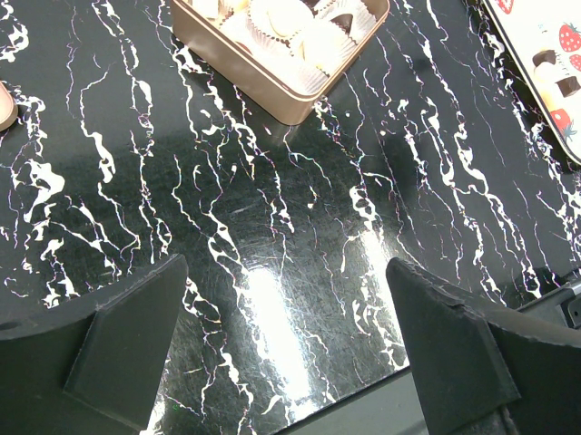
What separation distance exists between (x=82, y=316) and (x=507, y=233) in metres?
0.492

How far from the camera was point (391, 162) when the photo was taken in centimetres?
42.5

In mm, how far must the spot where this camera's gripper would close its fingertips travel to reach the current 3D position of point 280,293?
215

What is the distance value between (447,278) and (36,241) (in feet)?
1.385

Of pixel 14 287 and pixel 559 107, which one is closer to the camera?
pixel 14 287

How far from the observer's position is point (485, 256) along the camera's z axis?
0.432 meters

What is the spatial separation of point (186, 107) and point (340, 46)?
188mm

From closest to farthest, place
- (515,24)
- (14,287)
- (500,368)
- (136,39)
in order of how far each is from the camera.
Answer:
(500,368), (14,287), (136,39), (515,24)

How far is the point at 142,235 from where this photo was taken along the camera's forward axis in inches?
13.18

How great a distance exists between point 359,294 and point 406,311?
253 millimetres

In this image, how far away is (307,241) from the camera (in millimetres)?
376

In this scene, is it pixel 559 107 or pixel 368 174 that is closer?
pixel 368 174

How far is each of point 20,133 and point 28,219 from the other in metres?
0.083

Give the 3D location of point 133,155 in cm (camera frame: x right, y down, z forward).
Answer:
(-15.6, -6.5, 34.8)

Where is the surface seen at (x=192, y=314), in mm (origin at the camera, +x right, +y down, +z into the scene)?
(-93, 88, 331)

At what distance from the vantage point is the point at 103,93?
1.159 ft

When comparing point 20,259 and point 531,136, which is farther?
point 531,136

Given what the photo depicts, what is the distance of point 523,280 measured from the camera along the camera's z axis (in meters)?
0.439

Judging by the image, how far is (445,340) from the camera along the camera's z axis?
0.100 m

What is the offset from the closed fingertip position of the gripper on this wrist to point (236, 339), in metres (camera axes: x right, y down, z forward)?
(-0.051, 0.094, 0.187)

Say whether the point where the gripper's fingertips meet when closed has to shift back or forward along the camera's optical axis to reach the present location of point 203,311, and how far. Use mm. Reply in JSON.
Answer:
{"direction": "forward", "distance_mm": 185}

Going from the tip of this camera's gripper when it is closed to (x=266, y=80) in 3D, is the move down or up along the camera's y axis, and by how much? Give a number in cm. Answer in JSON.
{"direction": "up", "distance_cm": 15.9}

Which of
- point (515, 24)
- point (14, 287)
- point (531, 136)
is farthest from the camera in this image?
point (515, 24)

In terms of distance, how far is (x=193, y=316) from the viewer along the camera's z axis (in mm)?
331

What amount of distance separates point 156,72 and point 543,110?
1.678ft

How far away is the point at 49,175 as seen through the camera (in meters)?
0.324

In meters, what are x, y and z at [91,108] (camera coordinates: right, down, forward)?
(-0.199, -0.112, 0.347)
